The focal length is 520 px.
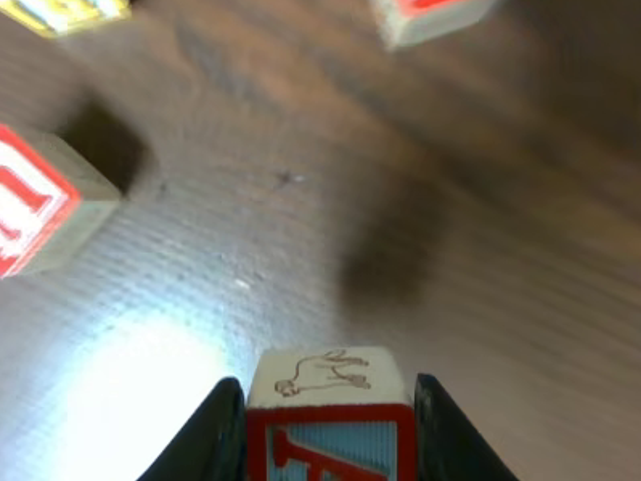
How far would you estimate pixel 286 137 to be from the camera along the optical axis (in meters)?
0.160

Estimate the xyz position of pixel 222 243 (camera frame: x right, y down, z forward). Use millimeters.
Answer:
(-30, 1, 163)

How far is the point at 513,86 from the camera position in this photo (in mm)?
158

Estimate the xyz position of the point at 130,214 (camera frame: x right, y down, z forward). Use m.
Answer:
(-0.059, -0.008, 0.163)

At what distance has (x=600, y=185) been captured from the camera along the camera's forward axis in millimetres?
160

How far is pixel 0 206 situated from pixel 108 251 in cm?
3.6

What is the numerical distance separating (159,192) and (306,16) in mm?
70

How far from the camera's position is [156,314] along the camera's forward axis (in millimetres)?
165

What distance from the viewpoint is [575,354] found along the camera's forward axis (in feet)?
0.535

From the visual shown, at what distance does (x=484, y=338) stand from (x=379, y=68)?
0.294ft

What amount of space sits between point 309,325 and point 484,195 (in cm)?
6.8

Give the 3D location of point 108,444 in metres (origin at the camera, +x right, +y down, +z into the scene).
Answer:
(-0.068, 0.065, 0.168)

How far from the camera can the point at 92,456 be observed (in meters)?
0.168

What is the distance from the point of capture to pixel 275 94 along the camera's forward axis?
0.160m

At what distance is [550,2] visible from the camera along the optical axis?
0.156 meters

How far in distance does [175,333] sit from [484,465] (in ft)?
0.394

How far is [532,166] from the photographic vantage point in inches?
6.29

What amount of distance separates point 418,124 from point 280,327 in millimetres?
76
